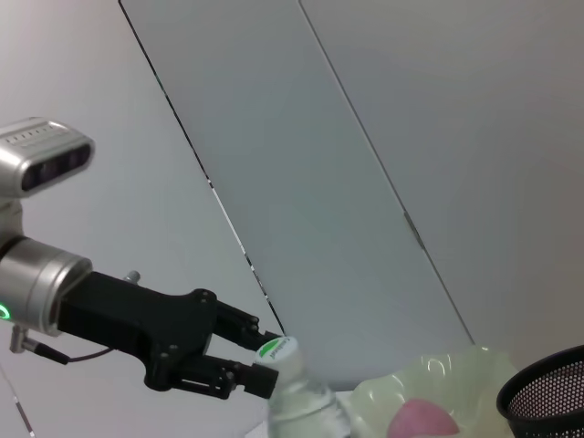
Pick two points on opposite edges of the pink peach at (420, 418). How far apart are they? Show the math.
Real size ~ 5.3 cm
Endpoints: (392, 418), (452, 418)
Apparent size = 452 - 392 = 60 px
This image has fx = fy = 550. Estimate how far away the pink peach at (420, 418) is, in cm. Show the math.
Distance from the camera = focal length * real size / apparent size = 550 * 5.3 / 60 = 48.6 cm
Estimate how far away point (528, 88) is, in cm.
46.6
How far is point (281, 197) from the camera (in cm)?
80.8
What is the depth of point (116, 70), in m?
0.935
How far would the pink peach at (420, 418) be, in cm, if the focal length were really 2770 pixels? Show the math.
Distance from the camera = focal length * real size / apparent size = 2770 * 5.3 / 60 = 244.7 cm
